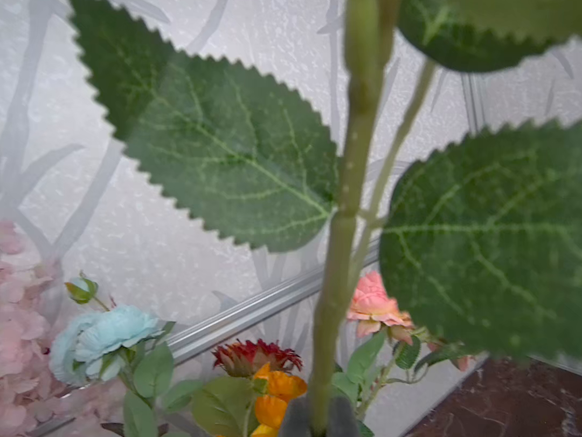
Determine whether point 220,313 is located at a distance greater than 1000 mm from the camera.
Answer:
no
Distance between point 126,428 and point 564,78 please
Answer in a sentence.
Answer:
The distance of point 126,428 from point 564,78 is about 889 mm.
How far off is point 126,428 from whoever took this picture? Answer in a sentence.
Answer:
Point 126,428 is at a depth of 358 mm.
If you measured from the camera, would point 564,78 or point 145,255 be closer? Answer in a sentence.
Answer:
Of point 564,78 and point 145,255, the lower depth value goes to point 145,255.
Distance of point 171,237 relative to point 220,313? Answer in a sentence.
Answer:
Measured in 3D, the distance from point 220,313 to point 171,237 is 138 mm.
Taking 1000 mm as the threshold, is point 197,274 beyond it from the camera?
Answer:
no
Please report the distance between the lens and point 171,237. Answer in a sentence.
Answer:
The distance between the lens and point 171,237 is 560 mm.
